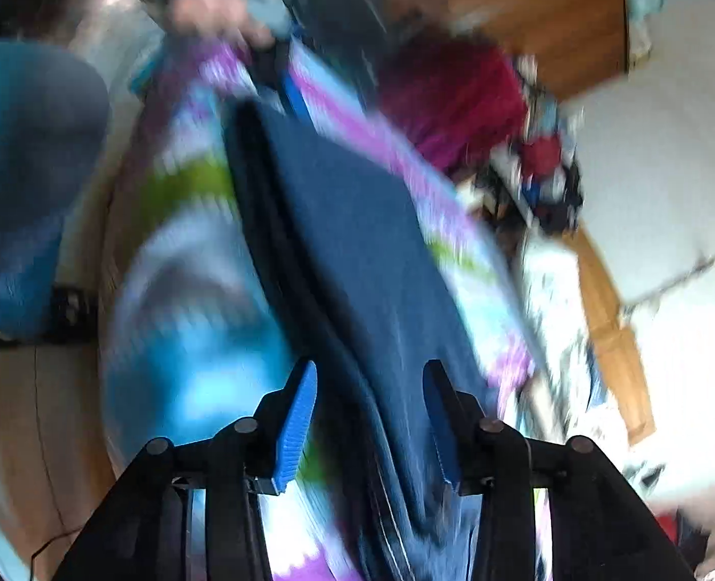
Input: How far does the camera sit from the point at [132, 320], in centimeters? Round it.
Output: 10 centimeters
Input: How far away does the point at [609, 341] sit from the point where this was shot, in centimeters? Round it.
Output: 138 centimeters
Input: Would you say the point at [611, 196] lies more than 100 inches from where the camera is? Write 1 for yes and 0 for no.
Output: 0
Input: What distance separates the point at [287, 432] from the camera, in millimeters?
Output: 78 millimeters
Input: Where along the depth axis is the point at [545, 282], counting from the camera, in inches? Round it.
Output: 46 inches
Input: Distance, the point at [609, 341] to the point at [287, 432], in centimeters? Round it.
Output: 198 centimeters
